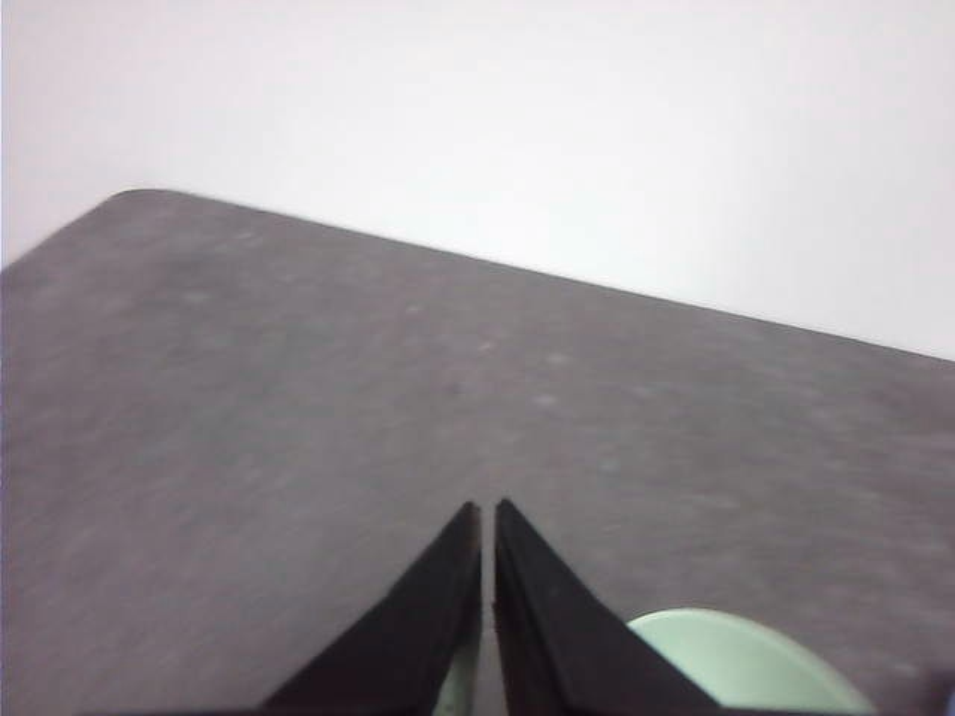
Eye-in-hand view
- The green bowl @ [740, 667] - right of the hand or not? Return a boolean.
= True
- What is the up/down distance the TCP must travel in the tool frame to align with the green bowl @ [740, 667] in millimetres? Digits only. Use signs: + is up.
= -169
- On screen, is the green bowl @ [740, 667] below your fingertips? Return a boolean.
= True
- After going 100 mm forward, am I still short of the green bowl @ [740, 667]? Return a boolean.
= True
